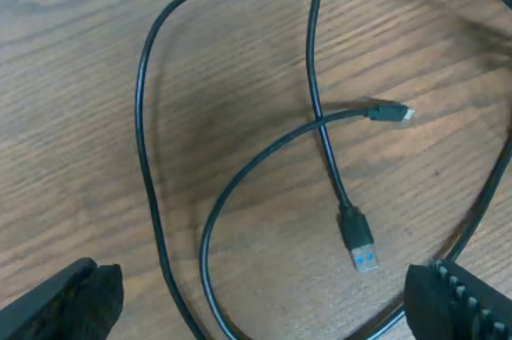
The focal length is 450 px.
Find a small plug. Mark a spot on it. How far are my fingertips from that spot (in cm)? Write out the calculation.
Where the fingertips would meet: at (260, 286), depth ≈ 9.5 cm
Small plug: at (352, 219), depth ≈ 25.4 cm
Forward = object depth − fingertip depth = 25.4 − 9.5 = 15.9 cm
Right of the fingertips ≈ 5.0 cm
Down from the fingertips ≈ 1.8 cm
Distance = √(forward² + right² + down²) = √(15.9² + 5.0² + 1.8²) = 16.8 cm
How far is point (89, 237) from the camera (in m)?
0.271
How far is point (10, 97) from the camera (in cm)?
31.2
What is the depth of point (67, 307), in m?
0.084
